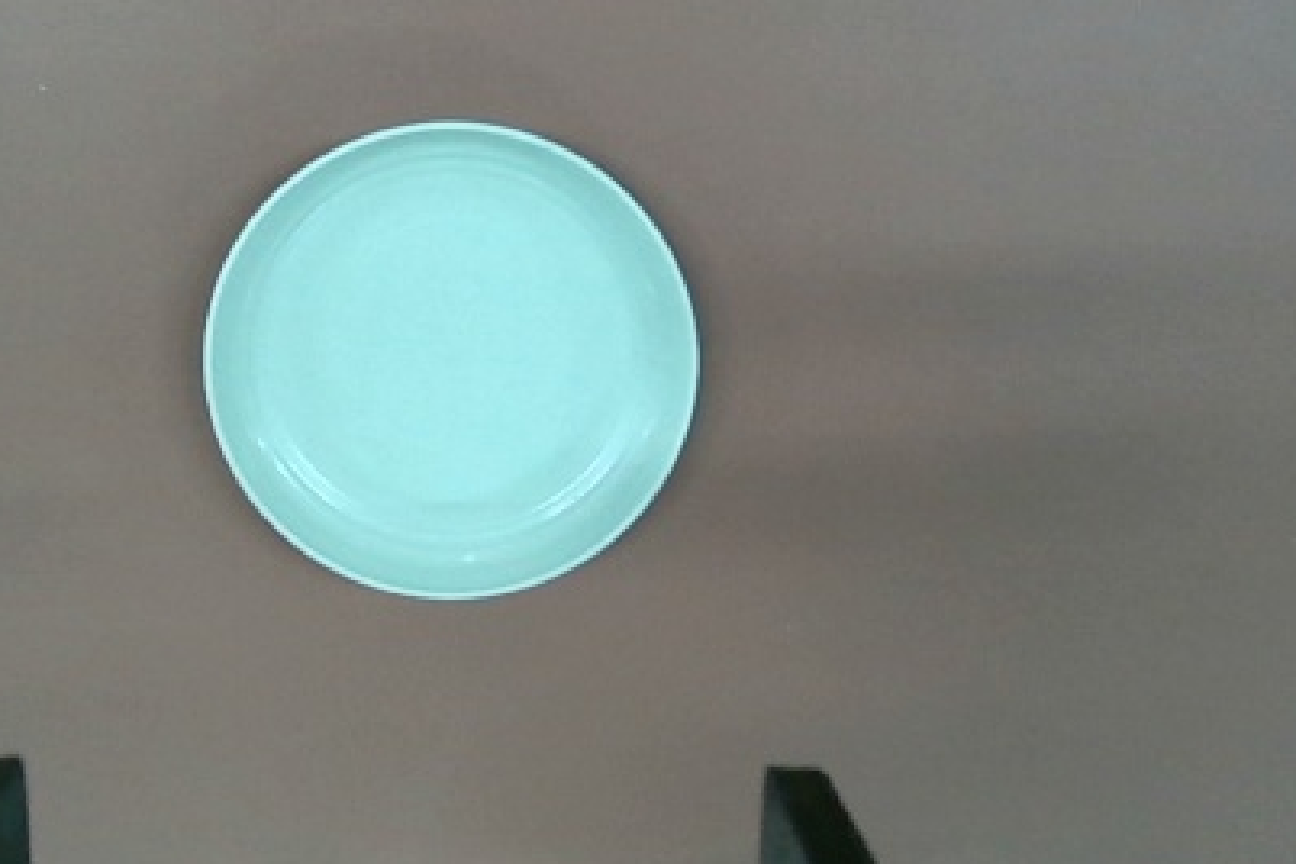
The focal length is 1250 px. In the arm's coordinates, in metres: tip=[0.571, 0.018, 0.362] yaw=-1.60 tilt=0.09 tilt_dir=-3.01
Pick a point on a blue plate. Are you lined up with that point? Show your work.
Blue plate: pixel (449, 359)
Spot straight below the gripper: (440, 305)
Gap right in the picture ≈ 0.004 m
Gap up in the picture ≈ -0.023 m
Picture right, in the arm's axes = (cos(yaw), sin(yaw)) = (cos(-1.60), sin(-1.60)) = (-0.029, -1.000)
Picture up, in the arm's axes = (-sin(yaw), cos(yaw)) = (1.000, -0.029)
Move = gap right × picture right + gap up × picture up = 0.004 × (-0.029, -1.000) + (-0.023) × (1.000, -0.029) = (-0.023, -0.003) m
Goal = tip + move = (0.571, 0.018) + (-0.023, -0.003) = (0.548, 0.015) m
Distance to move = √((-0.023)² + (-0.003)²) = 0.023 m
Lined up (within 0.02 m)? 0.023 ≥ 0.02, so no
